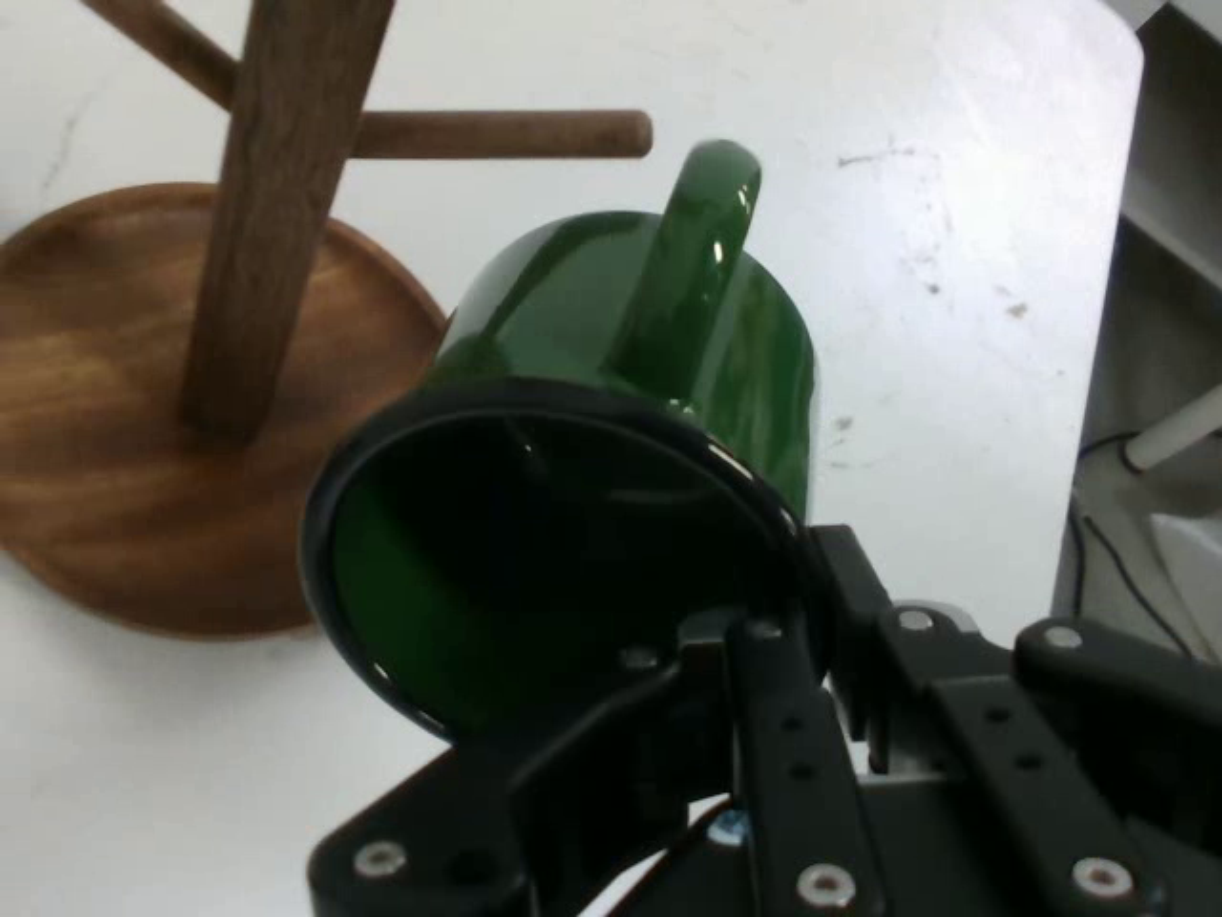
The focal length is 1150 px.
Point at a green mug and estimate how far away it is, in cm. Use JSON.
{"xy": [587, 482], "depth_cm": 24.2}
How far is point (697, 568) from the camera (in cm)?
23.1
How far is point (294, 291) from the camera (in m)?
0.26
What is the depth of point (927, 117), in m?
0.56
